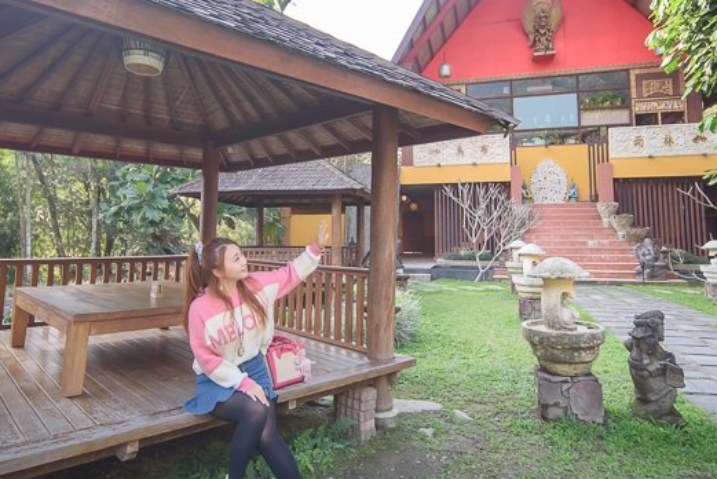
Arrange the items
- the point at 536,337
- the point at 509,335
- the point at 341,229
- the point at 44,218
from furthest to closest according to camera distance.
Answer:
the point at 44,218 → the point at 341,229 → the point at 509,335 → the point at 536,337

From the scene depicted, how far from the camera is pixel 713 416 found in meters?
4.28

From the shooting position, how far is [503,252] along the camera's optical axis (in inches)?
564

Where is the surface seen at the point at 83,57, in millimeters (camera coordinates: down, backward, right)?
(-1651, -3945, -2477)

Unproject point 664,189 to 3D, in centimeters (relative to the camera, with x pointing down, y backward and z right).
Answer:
(-167, -1520, 918)

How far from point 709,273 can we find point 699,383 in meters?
6.65

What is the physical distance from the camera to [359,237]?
14643mm

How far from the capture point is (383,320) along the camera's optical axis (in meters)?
3.98

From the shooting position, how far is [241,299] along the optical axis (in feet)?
9.37

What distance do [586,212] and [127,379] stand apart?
14.3m

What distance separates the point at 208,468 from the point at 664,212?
1583 centimetres

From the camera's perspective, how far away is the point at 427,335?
23.8 ft

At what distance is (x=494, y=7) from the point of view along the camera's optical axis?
16.9 metres

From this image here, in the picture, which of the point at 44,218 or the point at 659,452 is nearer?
the point at 659,452

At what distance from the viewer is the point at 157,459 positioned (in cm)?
353

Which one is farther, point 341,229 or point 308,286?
point 341,229

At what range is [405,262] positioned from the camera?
17.1 meters

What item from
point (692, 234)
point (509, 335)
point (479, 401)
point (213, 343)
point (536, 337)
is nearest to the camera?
point (213, 343)

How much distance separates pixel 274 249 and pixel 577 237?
841 centimetres

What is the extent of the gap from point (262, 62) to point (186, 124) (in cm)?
332

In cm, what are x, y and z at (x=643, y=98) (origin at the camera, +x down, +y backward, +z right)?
(-477, -1607, 925)

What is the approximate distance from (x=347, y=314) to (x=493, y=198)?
1092cm

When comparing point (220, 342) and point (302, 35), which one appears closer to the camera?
point (220, 342)
